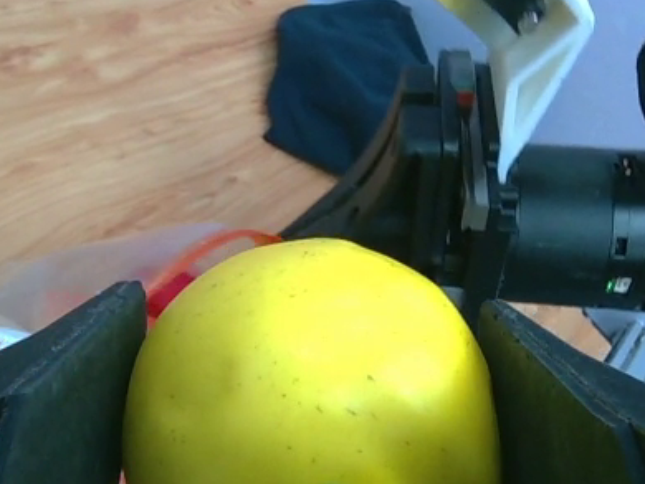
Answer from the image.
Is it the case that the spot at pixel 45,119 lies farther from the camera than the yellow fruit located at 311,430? Yes.
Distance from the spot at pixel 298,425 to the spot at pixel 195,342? About 0.025 metres.
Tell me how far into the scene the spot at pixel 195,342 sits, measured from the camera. It's about 0.115 metres away.
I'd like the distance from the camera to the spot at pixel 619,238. Maybe 0.201 metres.
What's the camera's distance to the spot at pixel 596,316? I'd say 0.759 metres.
